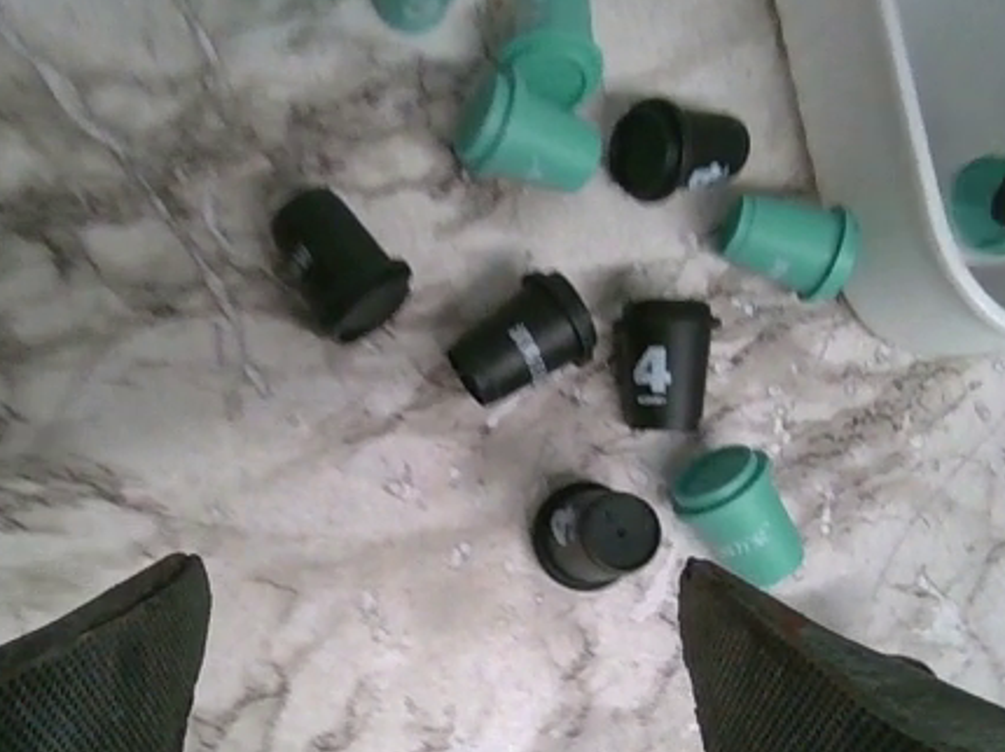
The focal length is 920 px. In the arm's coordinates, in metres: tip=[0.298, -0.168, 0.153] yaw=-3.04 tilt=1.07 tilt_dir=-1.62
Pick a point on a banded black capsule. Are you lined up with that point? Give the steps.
Banded black capsule: pixel (527, 335)
Spot straight below the gripper: (306, 597)
Error right in the picture ~ 0.063 m
Error up in the picture ~ 0.081 m
Picture right, in the arm's axes = (cos(yaw), sin(yaw)) = (cos(-3.04), sin(-3.04)) = (-0.995, -0.101)
Picture up, in the arm's axes = (-sin(yaw), cos(yaw)) = (0.101, -0.995)
Move = error right * picture right + error up * picture up = 0.063 * (-0.995, -0.101) + 0.081 * (0.101, -0.995) = (-0.055, -0.087) m
New position = tip + move = (0.298, -0.168) + (-0.055, -0.087) = (0.243, -0.255) m
Distance to move = sqrt((-0.055)**2 + (-0.087)**2) = 0.103 m
Lined up (within 0.02 m)? 0.103 >= 0.02, so no
